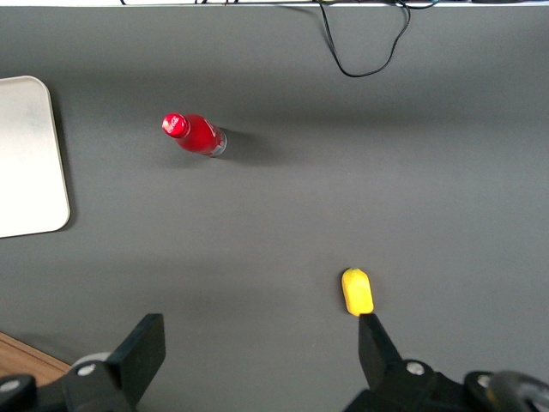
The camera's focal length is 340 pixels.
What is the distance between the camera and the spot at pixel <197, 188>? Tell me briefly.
Somewhere near 0.603 m.
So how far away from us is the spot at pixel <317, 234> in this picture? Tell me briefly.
Close to 0.611 m.
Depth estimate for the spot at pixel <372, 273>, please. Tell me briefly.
Estimated at 0.618 m.
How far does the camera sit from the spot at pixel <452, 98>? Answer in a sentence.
It's about 0.587 m away.
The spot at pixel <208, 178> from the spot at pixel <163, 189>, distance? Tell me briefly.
roughly 0.083 m
